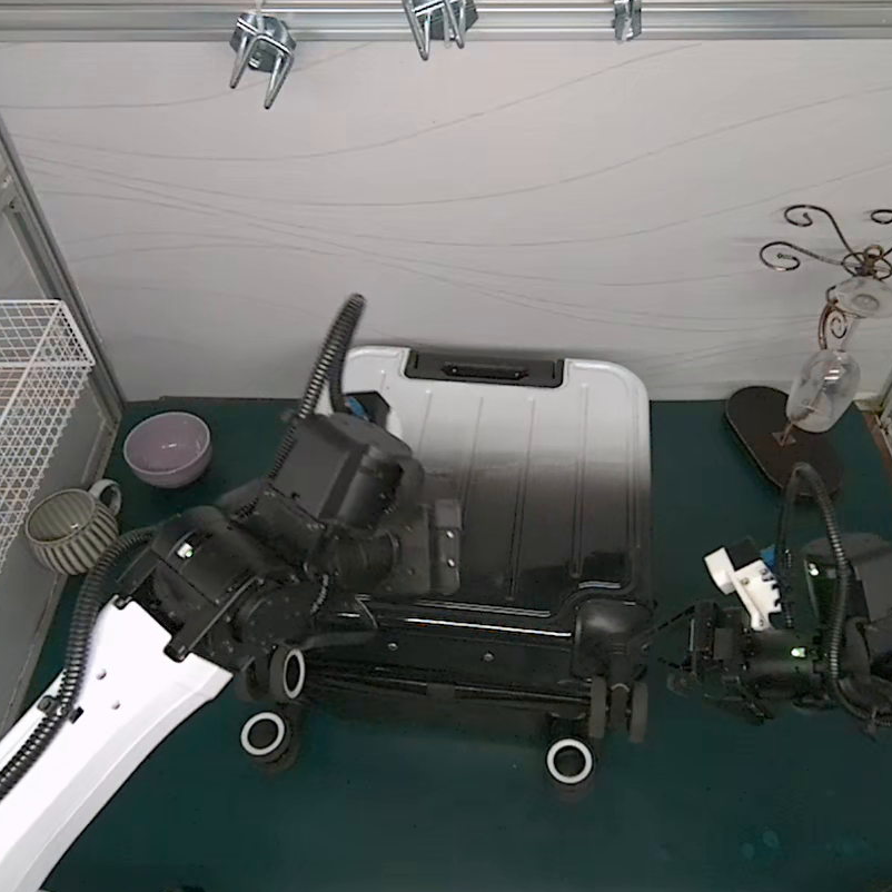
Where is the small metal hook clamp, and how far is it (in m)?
(627, 18), 0.796 m
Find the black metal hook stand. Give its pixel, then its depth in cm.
(793, 458), 116.8 cm
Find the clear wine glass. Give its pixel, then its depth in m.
(825, 388), 1.003 m
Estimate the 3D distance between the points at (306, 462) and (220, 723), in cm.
15.2
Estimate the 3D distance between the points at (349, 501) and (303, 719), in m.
0.50
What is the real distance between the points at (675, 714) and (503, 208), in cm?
64.4
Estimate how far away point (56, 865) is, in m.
0.41
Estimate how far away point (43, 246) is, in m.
1.02
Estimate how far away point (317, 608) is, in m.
0.49
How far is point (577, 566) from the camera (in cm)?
78.9
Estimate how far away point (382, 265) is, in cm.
109.9
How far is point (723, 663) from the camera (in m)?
0.65
